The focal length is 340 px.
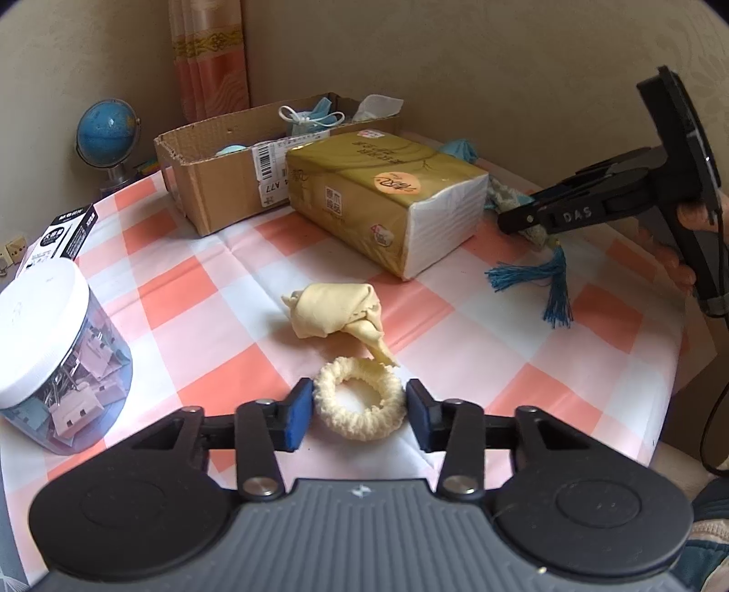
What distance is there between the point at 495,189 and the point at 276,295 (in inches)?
8.43

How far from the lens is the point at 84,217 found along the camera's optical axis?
0.28 metres

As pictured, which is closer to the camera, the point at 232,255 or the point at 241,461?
the point at 241,461

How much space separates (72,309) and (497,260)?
27.8 cm

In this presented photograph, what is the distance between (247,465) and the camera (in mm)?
67

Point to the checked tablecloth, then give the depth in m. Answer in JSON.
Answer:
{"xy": [182, 292], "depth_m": 0.222}

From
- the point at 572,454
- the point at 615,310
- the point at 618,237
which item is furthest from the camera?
the point at 618,237

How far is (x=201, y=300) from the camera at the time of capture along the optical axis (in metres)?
0.22

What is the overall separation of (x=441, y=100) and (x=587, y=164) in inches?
8.59

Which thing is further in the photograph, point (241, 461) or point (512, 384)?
point (512, 384)

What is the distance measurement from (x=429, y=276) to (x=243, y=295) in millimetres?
127

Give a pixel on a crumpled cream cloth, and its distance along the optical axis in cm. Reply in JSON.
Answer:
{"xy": [340, 317], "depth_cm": 16.4}

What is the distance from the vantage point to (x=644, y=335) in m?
0.19

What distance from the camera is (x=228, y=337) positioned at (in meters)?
0.20

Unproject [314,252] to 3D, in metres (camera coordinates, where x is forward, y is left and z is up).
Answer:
(0.250, 0.034, 0.040)

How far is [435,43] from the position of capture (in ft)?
1.15

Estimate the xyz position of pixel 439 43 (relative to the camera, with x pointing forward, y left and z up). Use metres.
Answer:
(0.346, -0.107, 0.354)

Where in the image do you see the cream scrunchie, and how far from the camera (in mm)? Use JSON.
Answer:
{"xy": [360, 399], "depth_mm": 159}

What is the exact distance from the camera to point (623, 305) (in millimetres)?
211

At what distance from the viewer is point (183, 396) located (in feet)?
0.54
